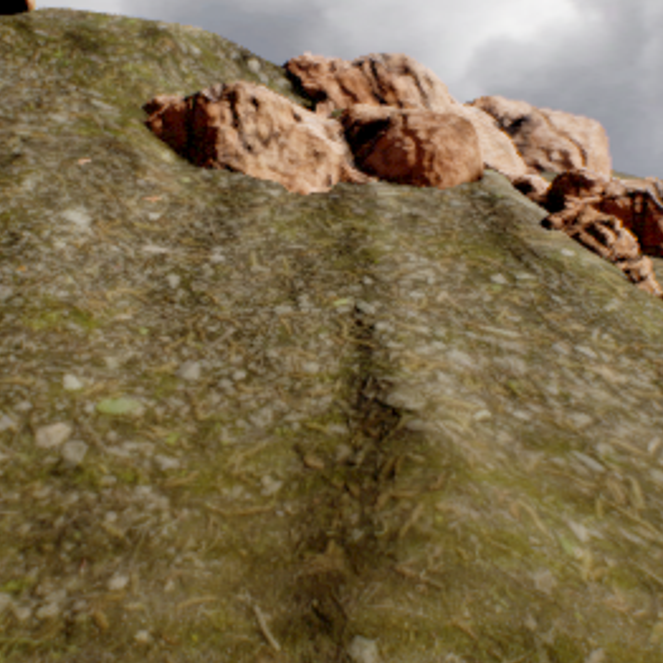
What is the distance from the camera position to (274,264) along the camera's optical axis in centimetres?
4268

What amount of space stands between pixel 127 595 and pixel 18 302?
18.1 m

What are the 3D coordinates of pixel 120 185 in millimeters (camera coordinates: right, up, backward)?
(-13146, 9180, -49343)

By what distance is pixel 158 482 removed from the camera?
28.0 metres

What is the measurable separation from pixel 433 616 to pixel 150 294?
894 inches

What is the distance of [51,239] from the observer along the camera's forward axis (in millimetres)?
41848

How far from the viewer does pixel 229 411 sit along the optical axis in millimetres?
31683

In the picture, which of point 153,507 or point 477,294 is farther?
point 477,294

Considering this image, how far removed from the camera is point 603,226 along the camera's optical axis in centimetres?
4848

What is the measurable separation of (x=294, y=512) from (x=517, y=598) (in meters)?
7.36

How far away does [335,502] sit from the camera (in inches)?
1051

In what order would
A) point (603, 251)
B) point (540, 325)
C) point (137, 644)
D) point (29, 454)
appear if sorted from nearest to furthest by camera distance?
point (137, 644) → point (29, 454) → point (540, 325) → point (603, 251)

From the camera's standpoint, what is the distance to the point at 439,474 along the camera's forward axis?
1061 inches

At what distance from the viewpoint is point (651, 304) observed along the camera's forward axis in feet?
140

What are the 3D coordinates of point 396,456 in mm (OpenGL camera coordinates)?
(2168, -4120, -28203)

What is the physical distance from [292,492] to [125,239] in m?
22.0

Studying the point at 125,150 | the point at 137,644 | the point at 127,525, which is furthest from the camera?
the point at 125,150

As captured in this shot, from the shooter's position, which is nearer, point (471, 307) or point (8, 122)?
point (471, 307)

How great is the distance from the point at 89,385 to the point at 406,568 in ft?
50.2

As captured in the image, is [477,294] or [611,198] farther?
[611,198]

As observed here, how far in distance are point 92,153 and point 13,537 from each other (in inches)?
1294

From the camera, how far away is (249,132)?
5697cm

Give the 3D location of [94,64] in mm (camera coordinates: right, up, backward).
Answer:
(-20180, 22874, -66553)
